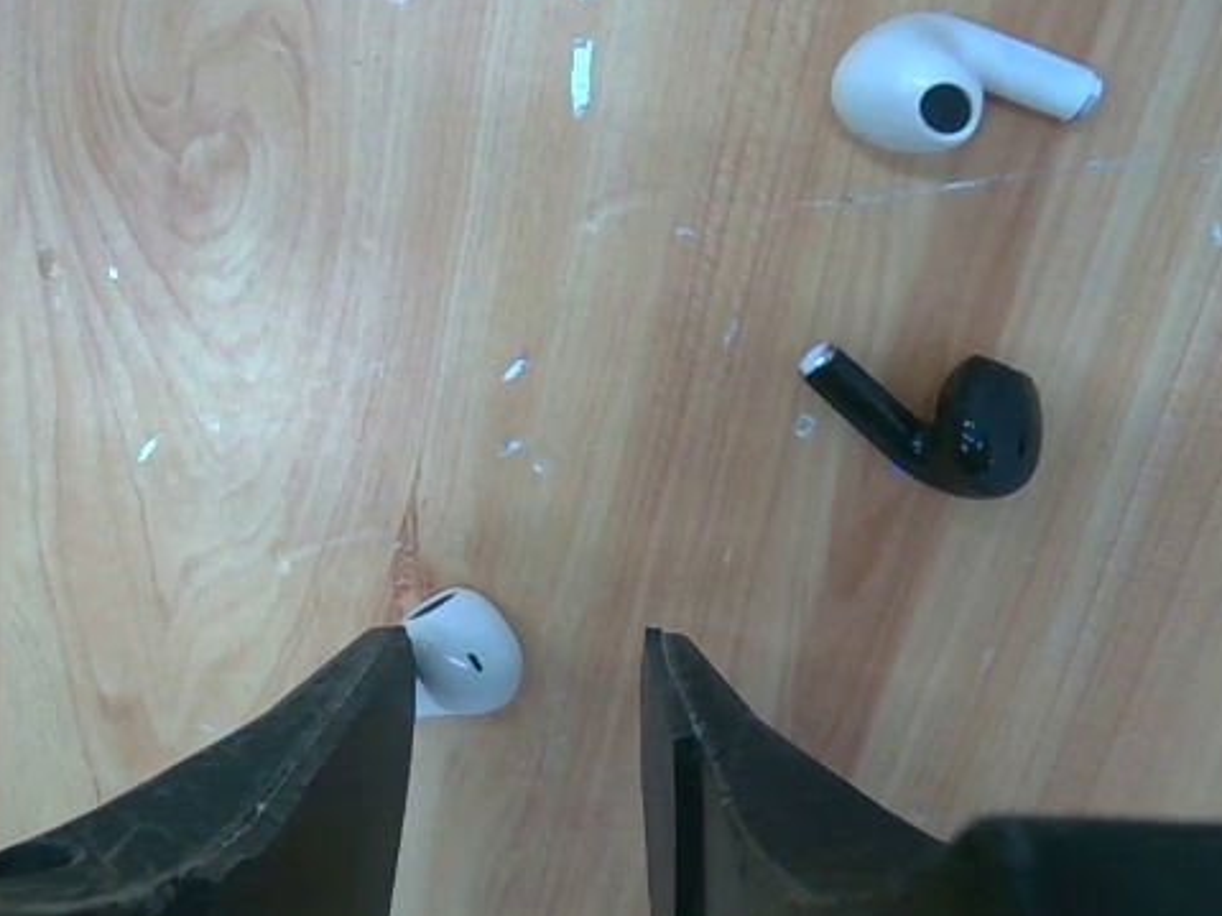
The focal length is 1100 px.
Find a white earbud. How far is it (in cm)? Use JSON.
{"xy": [914, 75], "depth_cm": 12.2}
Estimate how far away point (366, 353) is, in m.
0.151
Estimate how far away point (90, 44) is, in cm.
14.0
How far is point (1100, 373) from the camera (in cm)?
14.5
